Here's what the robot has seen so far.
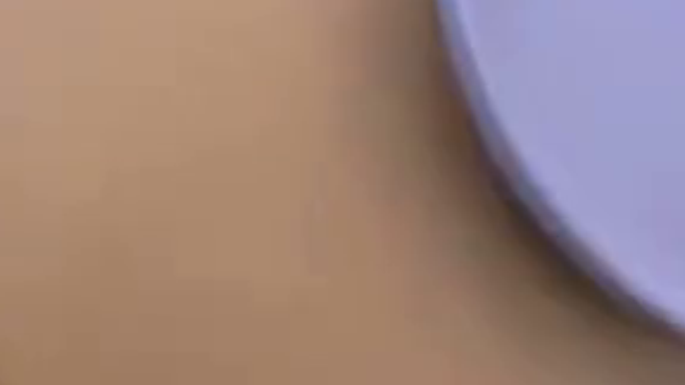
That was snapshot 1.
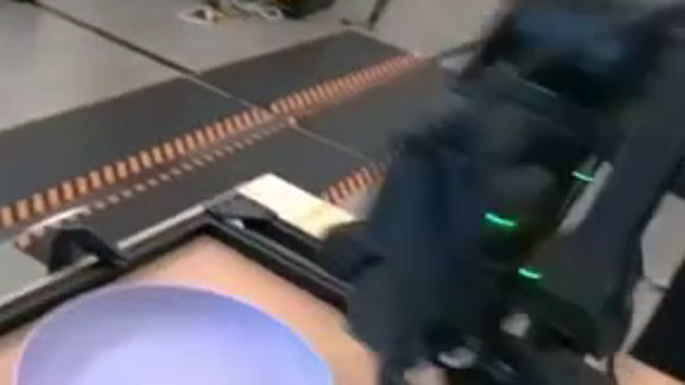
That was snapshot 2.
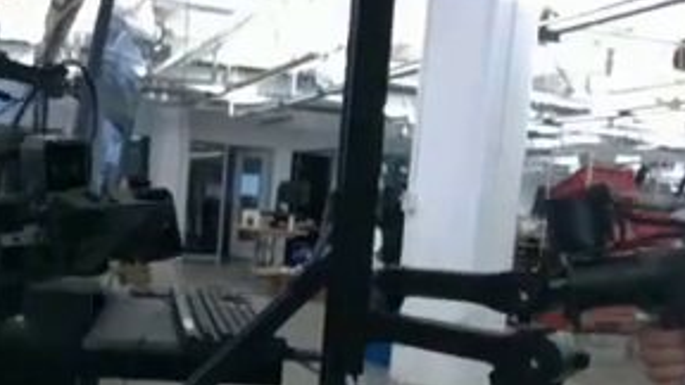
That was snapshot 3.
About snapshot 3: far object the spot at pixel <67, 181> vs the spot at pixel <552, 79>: The spot at pixel <552, 79>
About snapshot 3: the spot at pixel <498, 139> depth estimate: 488.5cm
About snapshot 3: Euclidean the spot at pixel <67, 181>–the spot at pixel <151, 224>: 8.1cm
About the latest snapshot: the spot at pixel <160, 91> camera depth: 589.4cm
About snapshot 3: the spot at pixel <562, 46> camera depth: 644.4cm
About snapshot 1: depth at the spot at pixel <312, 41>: 25.1cm
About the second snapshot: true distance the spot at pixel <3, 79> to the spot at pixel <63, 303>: 296.9cm
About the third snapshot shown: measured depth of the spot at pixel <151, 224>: 61.3cm
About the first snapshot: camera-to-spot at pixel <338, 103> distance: 25.0cm
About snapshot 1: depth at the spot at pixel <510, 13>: 26.6cm
